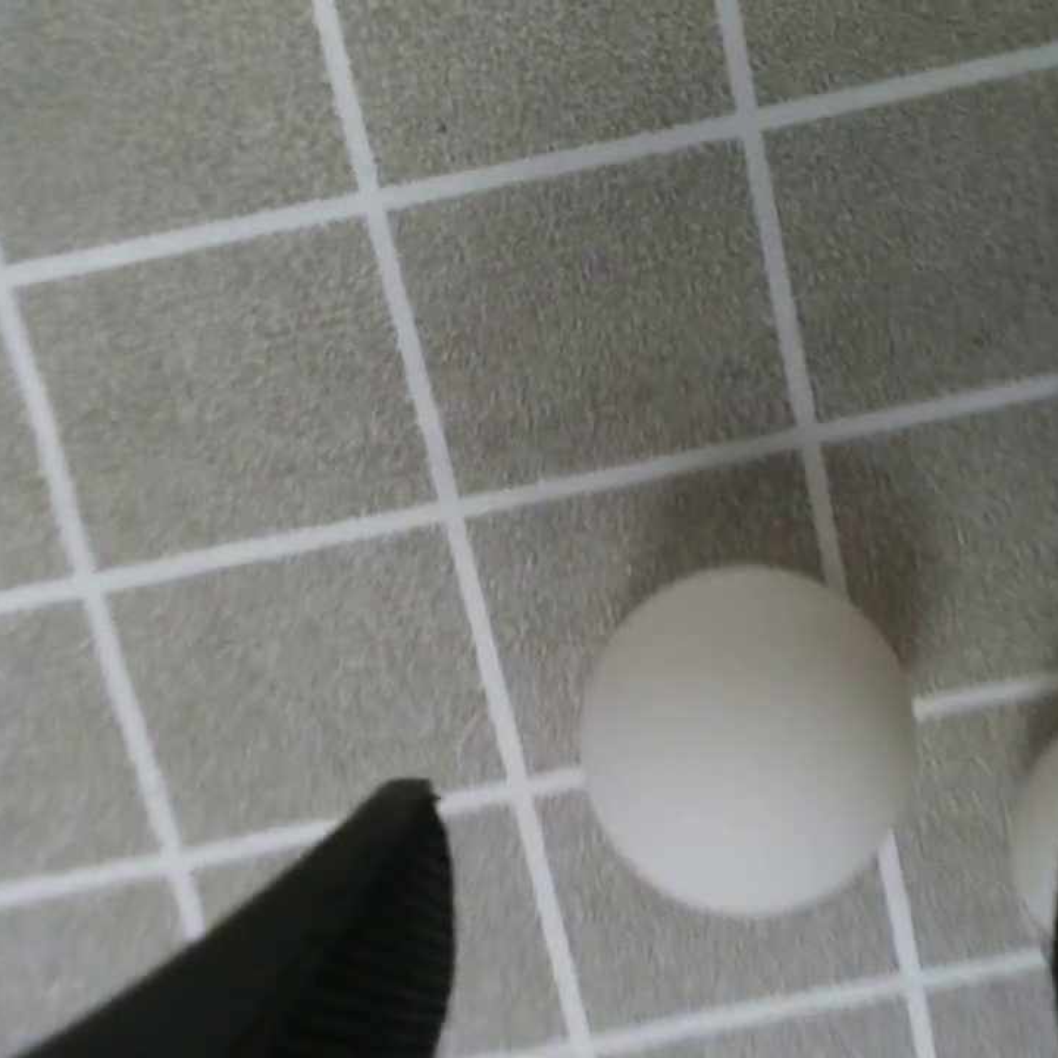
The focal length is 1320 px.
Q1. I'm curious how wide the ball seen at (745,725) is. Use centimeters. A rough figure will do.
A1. Around 4 centimeters across.

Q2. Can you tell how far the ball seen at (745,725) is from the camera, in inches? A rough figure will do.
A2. That's 6 inches.

